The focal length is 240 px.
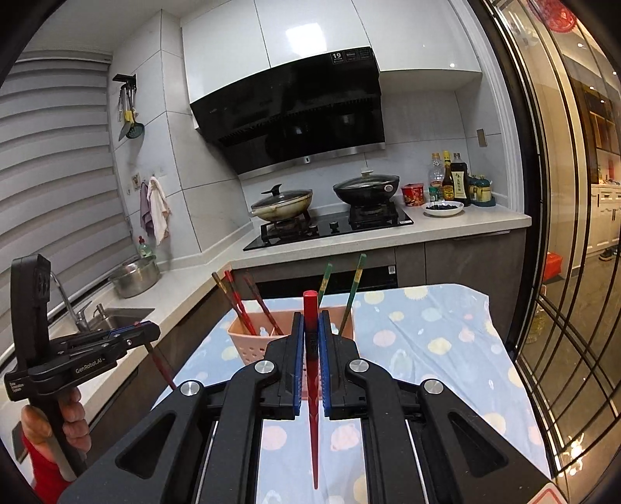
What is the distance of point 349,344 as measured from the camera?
0.316 feet

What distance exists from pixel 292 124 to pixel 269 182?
41.2cm

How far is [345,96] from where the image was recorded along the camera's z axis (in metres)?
0.869

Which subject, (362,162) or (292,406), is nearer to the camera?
(292,406)

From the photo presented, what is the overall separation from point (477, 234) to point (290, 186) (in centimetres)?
105.8

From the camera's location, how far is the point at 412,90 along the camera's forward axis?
1029mm

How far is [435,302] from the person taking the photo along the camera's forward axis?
51.1 centimetres

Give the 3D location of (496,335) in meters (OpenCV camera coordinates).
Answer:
(0.365, 0.149, 0.355)

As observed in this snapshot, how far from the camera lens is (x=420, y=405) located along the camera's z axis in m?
0.063

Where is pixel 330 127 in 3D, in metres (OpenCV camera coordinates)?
(0.097, -0.696, 1.122)

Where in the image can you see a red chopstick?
[312,407]

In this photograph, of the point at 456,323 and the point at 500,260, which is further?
the point at 500,260

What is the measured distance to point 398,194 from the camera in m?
1.274

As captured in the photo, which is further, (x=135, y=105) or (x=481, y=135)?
(x=481, y=135)

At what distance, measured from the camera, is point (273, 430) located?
0.989 feet

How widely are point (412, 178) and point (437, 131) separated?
0.346m

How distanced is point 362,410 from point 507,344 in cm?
146.9

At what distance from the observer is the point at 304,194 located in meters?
1.128
